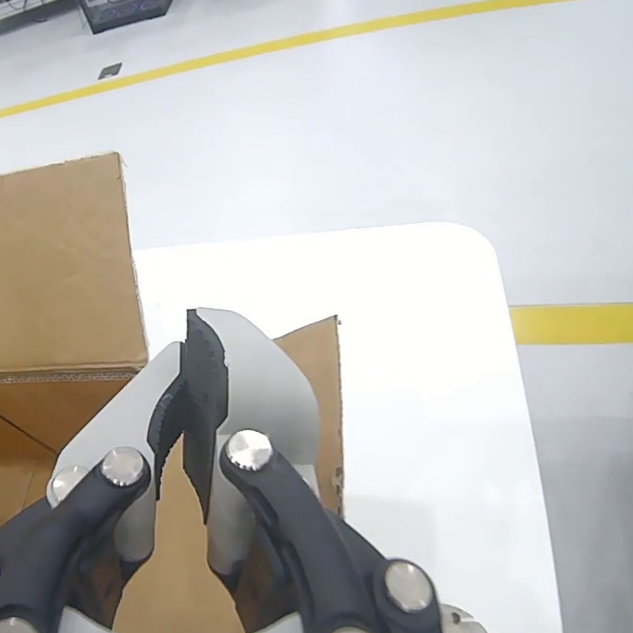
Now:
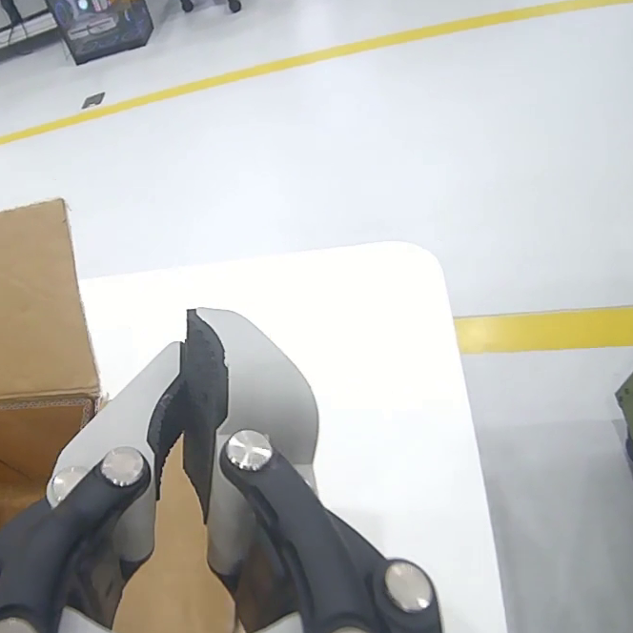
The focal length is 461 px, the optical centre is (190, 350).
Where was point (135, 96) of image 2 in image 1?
[154, 68]
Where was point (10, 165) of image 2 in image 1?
[23, 135]
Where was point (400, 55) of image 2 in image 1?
[431, 34]
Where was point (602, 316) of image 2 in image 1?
[631, 311]
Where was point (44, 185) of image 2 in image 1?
[58, 157]
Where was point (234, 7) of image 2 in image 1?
out of view
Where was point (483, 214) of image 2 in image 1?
[512, 202]
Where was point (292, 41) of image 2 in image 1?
[317, 15]
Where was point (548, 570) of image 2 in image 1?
[565, 565]
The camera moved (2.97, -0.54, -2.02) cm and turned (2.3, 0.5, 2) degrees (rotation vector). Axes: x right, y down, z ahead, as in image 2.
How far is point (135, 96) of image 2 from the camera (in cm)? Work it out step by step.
Same point in image 1: (154, 68)
Lens distortion: too large to triangulate
Estimated depth ≈ 220.7 cm
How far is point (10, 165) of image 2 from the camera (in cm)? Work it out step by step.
Same point in image 1: (23, 135)
Lens distortion: small
Without the rotation = (23, 135) rotated by (-2.3, -0.5, -2) degrees = (14, 162)
Parallax in x = 14 − 10 = 4 px, too small to triangulate
Estimated depth ≈ 222.5 cm
